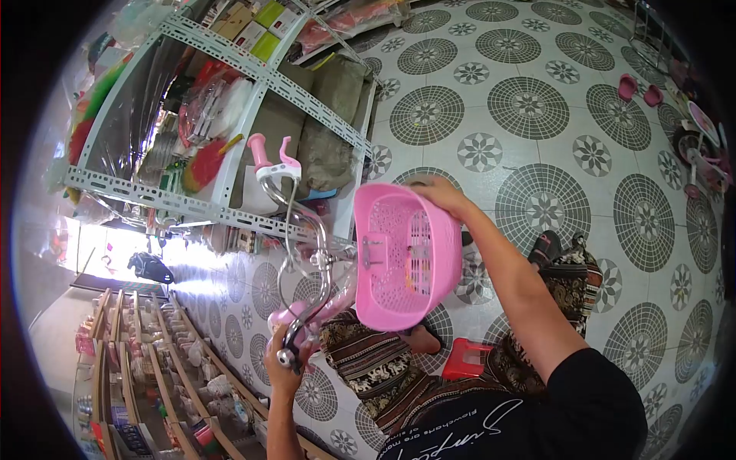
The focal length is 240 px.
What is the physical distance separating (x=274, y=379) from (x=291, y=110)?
3.175 feet

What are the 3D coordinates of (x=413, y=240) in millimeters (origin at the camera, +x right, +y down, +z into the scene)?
(75, -13, 530)

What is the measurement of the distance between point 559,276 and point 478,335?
0.523 metres

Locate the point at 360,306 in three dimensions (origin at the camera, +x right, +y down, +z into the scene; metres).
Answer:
(-0.039, 0.119, 0.450)

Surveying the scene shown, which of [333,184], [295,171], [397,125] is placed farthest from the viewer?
[397,125]

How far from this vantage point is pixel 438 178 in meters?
0.454

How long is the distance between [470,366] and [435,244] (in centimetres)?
44.3

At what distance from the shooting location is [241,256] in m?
1.672

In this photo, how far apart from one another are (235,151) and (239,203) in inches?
9.22

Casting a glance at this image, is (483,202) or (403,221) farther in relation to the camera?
(483,202)

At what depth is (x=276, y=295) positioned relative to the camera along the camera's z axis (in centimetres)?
136.7

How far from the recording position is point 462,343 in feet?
2.398

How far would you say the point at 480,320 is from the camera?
2.496ft

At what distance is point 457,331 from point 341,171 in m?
0.806

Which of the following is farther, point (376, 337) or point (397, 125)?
point (397, 125)

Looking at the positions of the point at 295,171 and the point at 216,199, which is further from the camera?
the point at 216,199

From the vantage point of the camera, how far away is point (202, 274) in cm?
221.5

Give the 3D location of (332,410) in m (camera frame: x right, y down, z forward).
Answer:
(-0.256, 0.878, 1.015)

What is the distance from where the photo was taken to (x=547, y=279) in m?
0.332

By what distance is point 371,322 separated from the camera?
0.418 metres

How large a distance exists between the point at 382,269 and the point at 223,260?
206.2 centimetres

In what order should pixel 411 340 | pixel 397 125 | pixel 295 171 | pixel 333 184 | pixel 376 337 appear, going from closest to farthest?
pixel 295 171, pixel 376 337, pixel 411 340, pixel 333 184, pixel 397 125

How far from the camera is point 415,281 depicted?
0.536 meters
